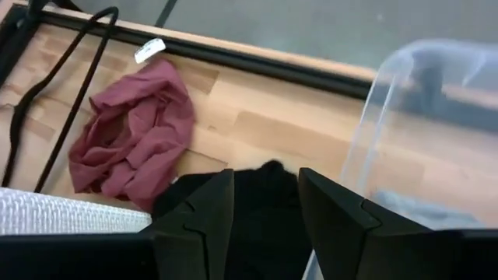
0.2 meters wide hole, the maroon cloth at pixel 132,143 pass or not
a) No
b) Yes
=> b)
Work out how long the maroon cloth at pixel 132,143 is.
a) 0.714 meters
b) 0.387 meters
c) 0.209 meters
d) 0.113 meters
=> c)
